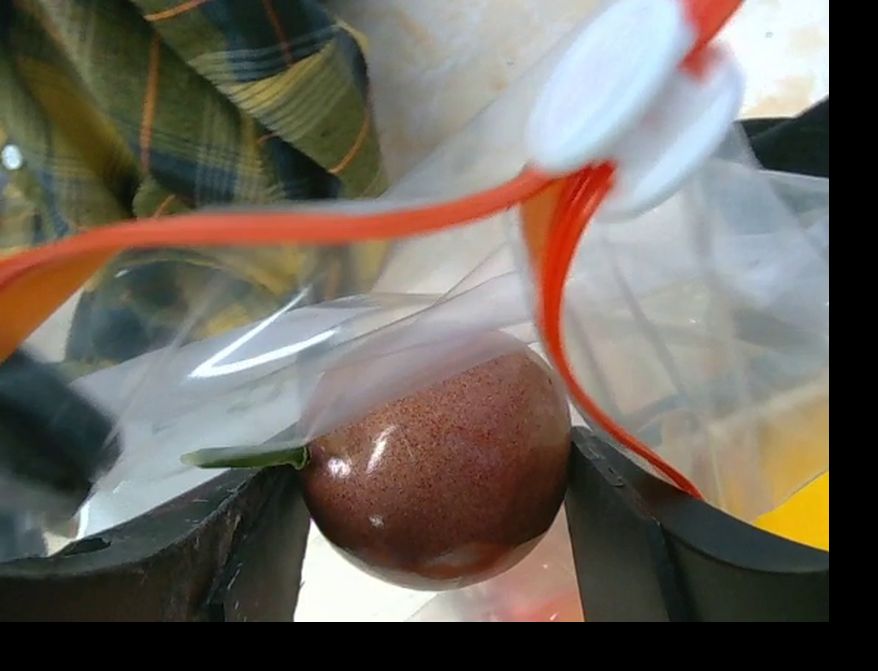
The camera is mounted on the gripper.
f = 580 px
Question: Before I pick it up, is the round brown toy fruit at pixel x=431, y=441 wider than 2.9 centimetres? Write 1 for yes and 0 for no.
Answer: 1

